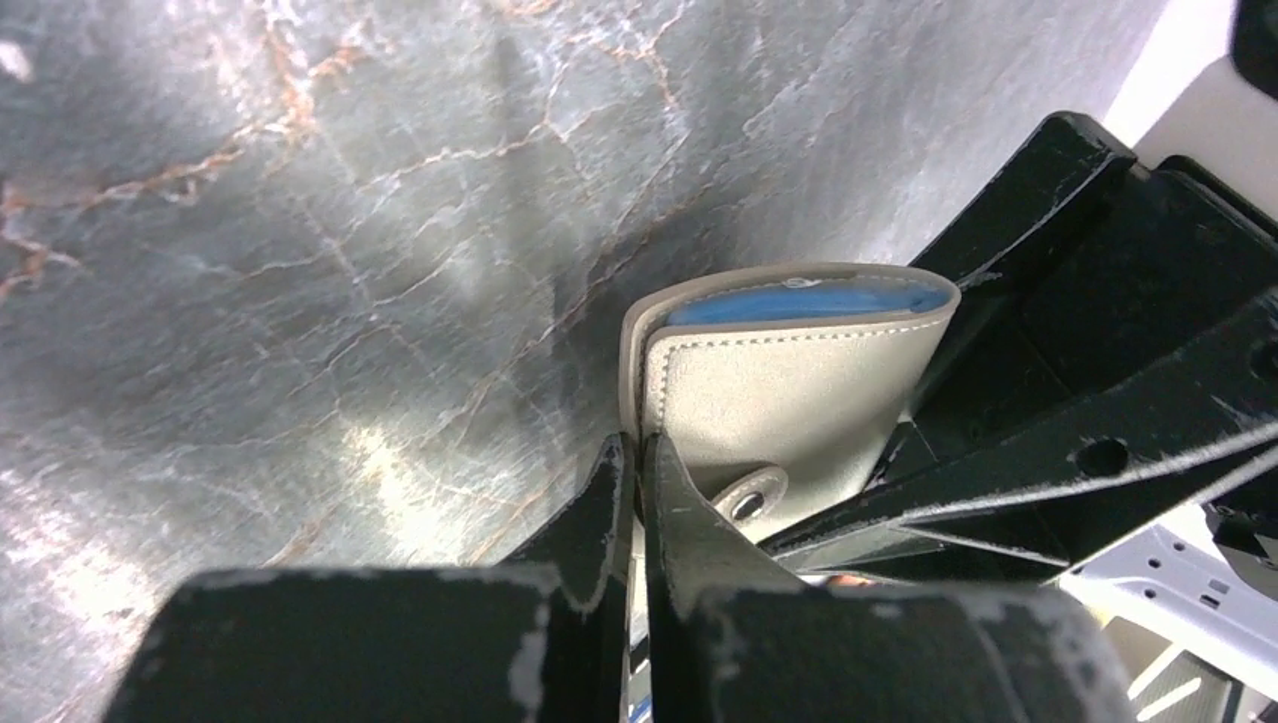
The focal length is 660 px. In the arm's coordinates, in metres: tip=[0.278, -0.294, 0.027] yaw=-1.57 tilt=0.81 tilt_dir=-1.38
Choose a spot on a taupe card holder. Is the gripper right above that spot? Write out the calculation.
Taupe card holder: at (769, 380)
Going straight down, the gripper lands at: (578, 398)
Error right in the image ~ 0.023 m
Error up in the image ~ 0.016 m
Image right, in the arm's axes = (cos(yaw), sin(yaw)) = (cos(-1.57), sin(-1.57)) = (0.001, -1.000)
Image up, in the arm's axes = (-sin(yaw), cos(yaw)) = (1.000, 0.001)
Move = error right * image right + error up * image up = 0.023 * (0.001, -1.000) + 0.016 * (1.000, 0.001) = (0.016, -0.023) m
Goal = tip + move = (0.278, -0.294) + (0.016, -0.023) = (0.294, -0.317) m
Length of the move = sqrt(0.016**2 + (-0.023)**2) = 0.028 m
Lined up (within 0.02 m)? 0.028 >= 0.02, so no
